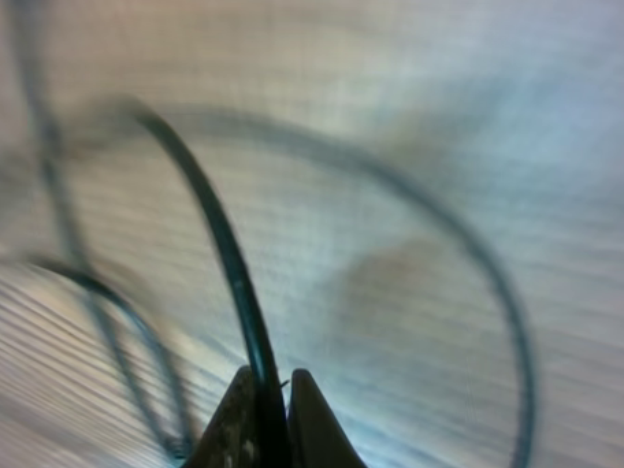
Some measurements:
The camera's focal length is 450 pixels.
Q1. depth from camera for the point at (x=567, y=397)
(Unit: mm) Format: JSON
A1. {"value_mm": 149}

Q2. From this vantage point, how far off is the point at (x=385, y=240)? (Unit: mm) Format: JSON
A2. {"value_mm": 156}

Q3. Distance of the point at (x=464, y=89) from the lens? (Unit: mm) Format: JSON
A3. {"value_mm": 146}

